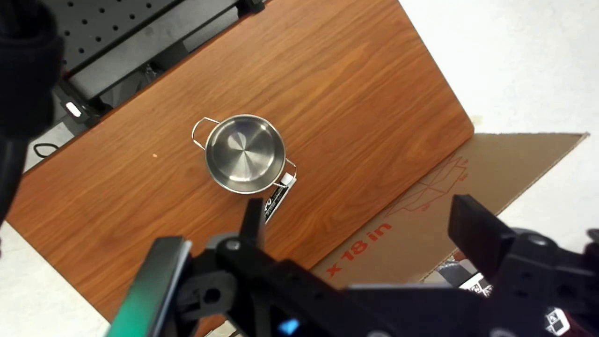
estimated 3D distance, the pot at [245, 152] to the marker at [277, 201] = 81 millimetres
width across the pot at [245, 152] = 97 millimetres
the pot at [245, 152] camera depth = 467 millimetres
